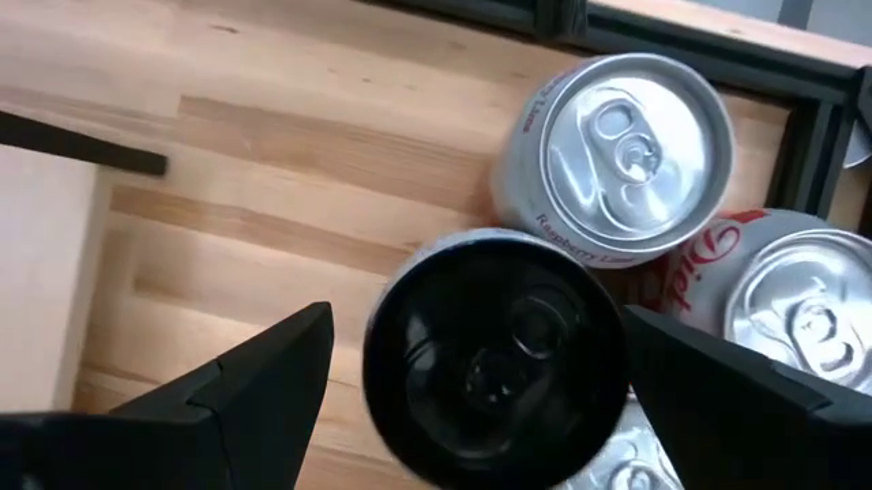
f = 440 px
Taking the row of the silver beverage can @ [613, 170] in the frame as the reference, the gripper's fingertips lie below it.
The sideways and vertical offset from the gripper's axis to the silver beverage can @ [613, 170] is 33 millimeters right and 34 millimeters up.
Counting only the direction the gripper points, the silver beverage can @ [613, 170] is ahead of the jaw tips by 17 millimeters.
